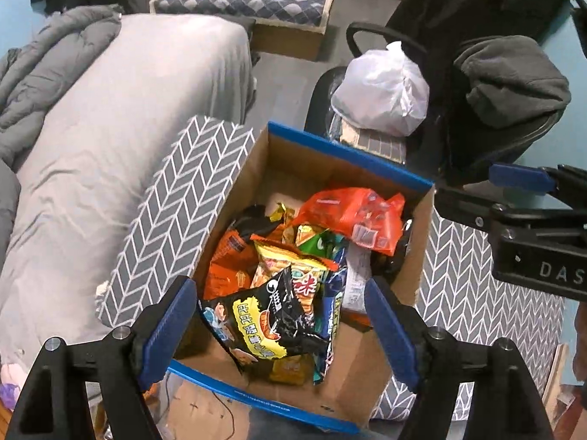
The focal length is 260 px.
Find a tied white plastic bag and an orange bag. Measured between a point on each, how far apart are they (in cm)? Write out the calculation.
Tied white plastic bag: at (382, 94), depth: about 54.4 cm
Orange bag: at (358, 214), depth: about 28.2 cm
Difference across the image: about 31.6 cm
Depth difference = 54.4 - 28.2 = 26.2 cm
Total distance = sqrt(difference across the image^2 + depth difference^2) = sqrt(31.6^2 + 26.2^2) = 41.0 cm
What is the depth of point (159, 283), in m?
0.326
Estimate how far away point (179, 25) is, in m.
0.870
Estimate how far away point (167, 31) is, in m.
0.855
